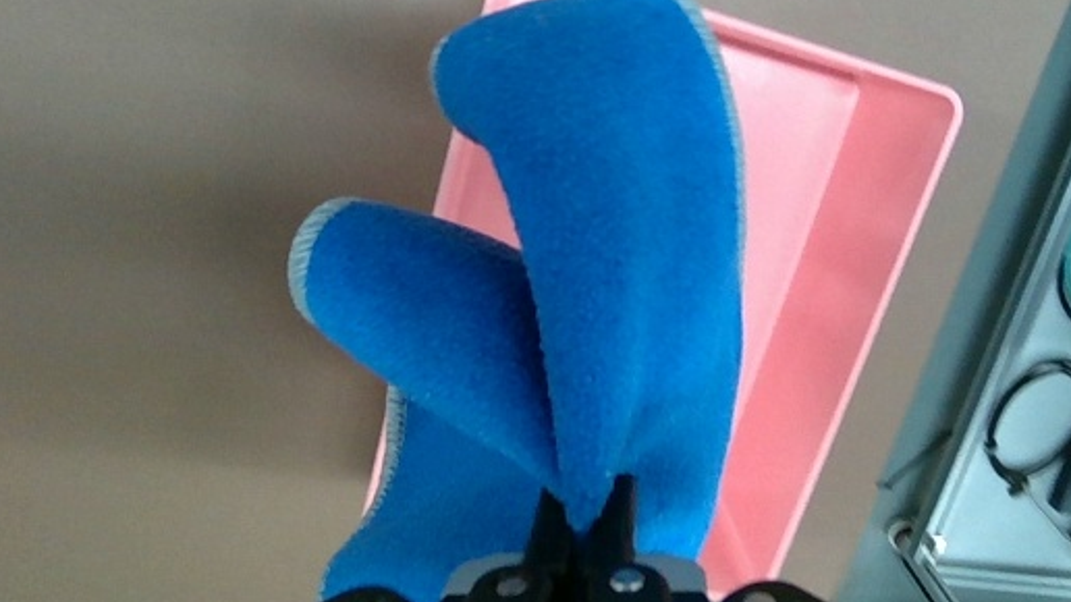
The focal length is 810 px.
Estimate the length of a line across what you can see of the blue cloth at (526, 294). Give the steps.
Physical size ≈ 10.2 cm
Edges: (309, 319), (740, 271)
Size in the image = √((740 - 309)² + (319 - 271)²) = 434 px
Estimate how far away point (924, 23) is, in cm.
48.7
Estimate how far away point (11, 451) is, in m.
0.478
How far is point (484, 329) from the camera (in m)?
0.172
